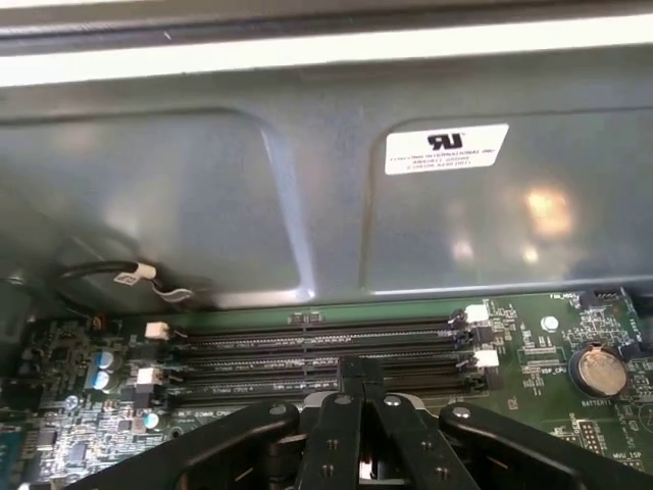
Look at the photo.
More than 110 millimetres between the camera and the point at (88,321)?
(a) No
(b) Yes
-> (b) Yes
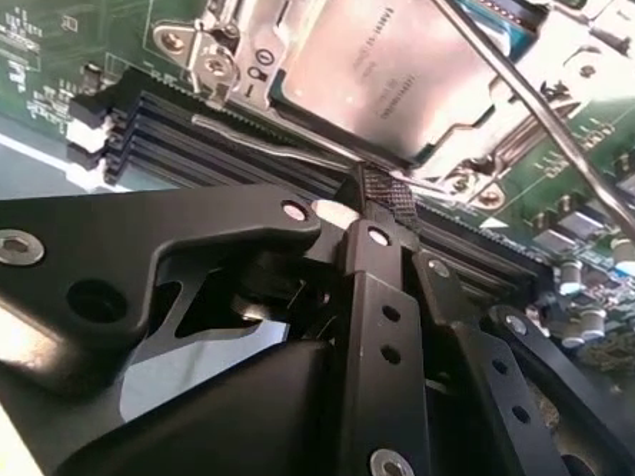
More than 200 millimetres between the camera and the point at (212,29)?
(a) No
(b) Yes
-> (a) No
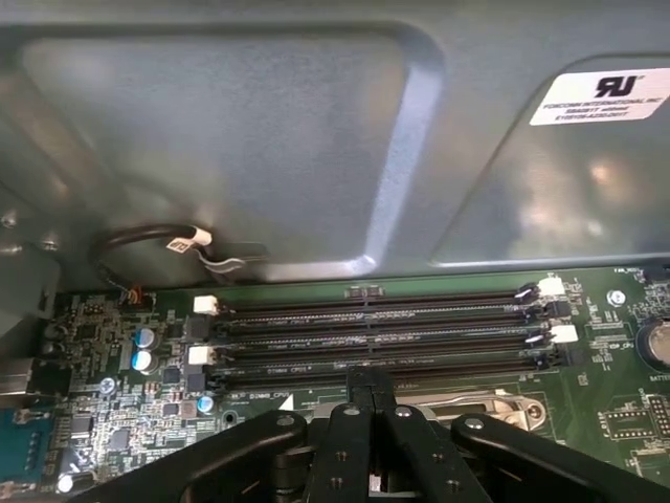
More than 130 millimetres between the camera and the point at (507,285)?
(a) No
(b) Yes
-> (b) Yes
